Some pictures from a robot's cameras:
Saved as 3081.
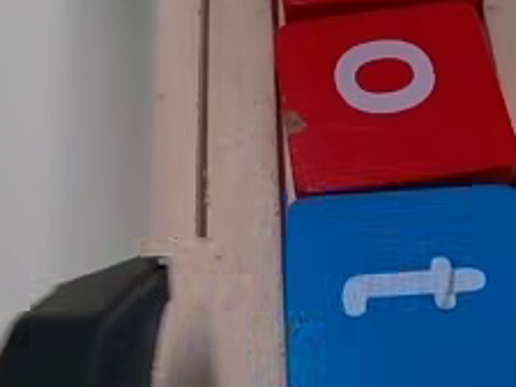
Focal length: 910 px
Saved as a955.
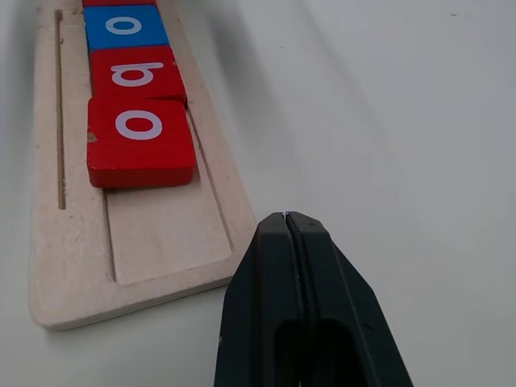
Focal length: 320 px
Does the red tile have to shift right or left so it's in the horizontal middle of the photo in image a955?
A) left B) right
B
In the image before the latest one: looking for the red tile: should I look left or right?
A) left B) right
B
